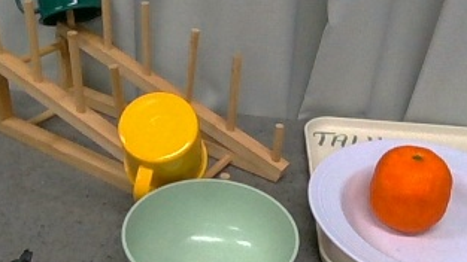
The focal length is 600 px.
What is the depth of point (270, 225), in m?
0.498
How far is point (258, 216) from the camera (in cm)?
50.8
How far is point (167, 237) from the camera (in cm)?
50.6
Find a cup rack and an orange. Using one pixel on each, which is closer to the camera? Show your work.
Cup rack: at (57, 98), depth ≈ 59.9 cm
Orange: at (411, 183), depth ≈ 52.5 cm
Depths: 52.5 < 59.9
Closer: orange
